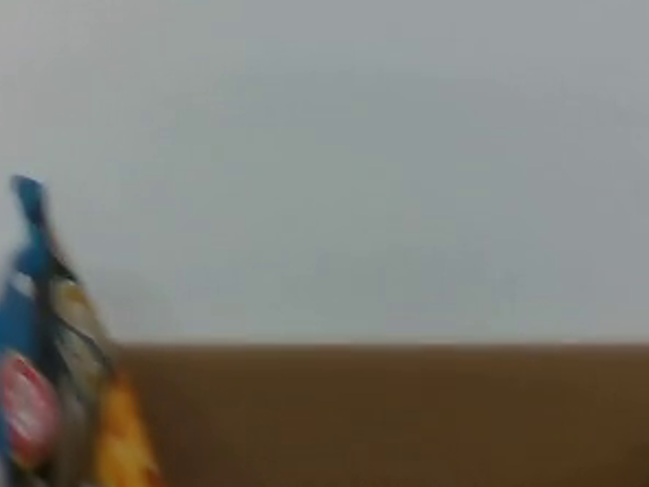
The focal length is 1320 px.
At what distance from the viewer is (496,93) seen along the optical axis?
0.492m

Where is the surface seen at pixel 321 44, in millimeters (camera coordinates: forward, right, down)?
(478, -1, -71)

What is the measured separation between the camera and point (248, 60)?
0.479 metres

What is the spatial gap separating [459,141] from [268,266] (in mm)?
87

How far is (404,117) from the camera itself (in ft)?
1.616

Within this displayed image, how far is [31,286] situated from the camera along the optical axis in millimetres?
399

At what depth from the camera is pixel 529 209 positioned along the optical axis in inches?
20.16

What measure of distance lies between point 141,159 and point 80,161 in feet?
0.074

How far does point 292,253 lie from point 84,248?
8.0 centimetres

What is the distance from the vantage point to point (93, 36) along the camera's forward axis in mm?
469

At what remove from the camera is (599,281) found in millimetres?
527

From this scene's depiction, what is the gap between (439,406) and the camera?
52.0cm

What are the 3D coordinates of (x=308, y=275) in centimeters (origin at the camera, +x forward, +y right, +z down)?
(51.4, -0.6, 1.2)

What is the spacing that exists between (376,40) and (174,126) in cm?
7.9

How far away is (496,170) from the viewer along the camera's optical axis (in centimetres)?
50.4

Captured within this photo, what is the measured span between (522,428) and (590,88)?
136 mm

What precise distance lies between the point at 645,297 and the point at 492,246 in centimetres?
6.7

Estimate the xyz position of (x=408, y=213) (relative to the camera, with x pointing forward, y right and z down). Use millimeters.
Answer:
(509, 32, -11)
